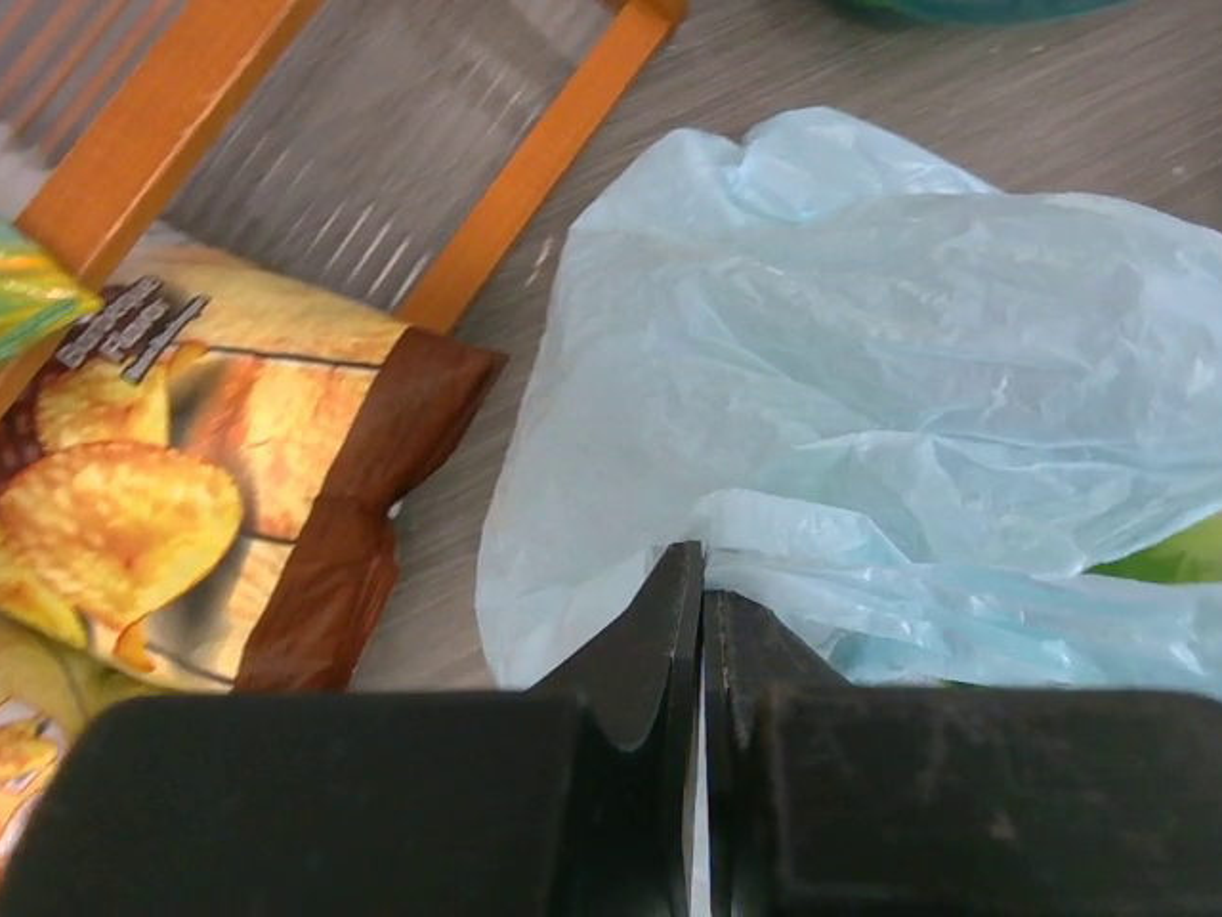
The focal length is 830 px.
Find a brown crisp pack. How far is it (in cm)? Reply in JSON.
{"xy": [159, 516], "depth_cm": 25.6}
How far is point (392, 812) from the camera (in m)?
0.031
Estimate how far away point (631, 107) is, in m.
0.364
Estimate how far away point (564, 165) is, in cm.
33.8
